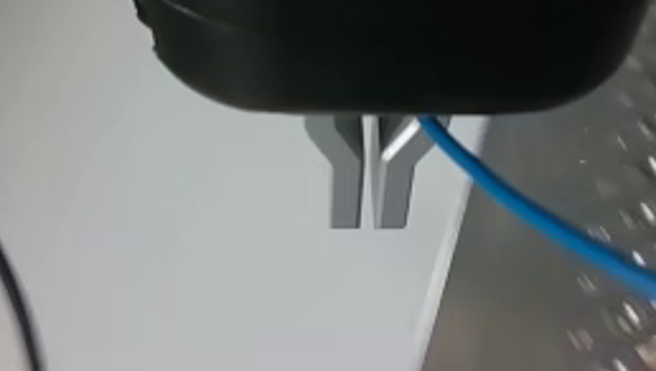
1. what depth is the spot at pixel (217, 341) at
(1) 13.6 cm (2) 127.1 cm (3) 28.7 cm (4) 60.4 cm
3
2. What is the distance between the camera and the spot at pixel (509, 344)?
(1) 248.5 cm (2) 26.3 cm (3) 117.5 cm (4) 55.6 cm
2
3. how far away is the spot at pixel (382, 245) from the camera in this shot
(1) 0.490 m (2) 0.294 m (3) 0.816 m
2
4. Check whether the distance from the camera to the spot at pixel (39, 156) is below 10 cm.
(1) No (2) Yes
1
